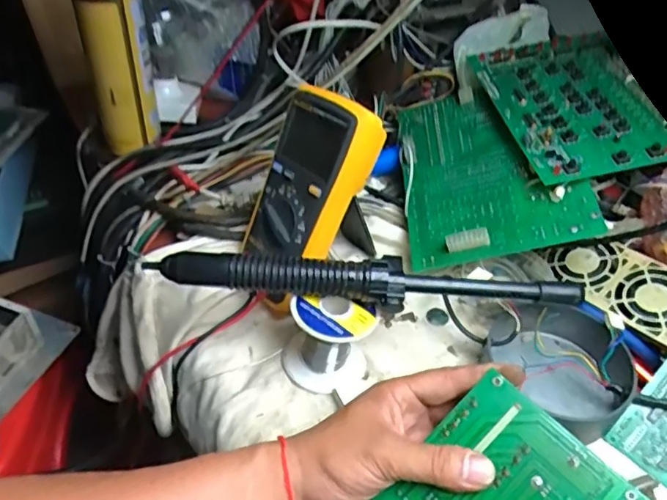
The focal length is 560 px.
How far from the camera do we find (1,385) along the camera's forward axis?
636 mm

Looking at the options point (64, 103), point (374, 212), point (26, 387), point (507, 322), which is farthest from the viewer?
point (64, 103)

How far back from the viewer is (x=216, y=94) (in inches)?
28.66

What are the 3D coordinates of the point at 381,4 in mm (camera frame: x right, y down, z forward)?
(55, -283, 646)

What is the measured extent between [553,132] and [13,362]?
24.74 inches

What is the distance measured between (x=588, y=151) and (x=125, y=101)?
1.567ft

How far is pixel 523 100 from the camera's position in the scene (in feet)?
1.797

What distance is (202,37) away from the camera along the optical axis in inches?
27.26

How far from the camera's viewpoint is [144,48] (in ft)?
1.927

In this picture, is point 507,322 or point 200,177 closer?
point 507,322

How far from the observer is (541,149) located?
1.627 feet

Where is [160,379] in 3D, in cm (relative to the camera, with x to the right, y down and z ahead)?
(-14.9, 11.1, 48.2)

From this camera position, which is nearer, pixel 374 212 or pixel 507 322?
pixel 507 322

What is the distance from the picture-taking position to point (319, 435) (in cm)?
34.6

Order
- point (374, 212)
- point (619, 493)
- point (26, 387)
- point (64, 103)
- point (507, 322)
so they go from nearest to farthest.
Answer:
point (619, 493) < point (507, 322) < point (374, 212) < point (26, 387) < point (64, 103)

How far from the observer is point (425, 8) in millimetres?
647

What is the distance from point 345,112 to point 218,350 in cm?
21.2

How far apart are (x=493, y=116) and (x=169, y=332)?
37.3 centimetres

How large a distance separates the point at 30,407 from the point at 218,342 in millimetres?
333

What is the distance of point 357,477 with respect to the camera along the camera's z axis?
12.66 inches

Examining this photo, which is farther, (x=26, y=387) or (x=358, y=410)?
(x=26, y=387)

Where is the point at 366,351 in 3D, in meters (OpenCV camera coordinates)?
(0.027, 0.083, 0.458)

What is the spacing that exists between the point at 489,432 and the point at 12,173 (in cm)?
70.2
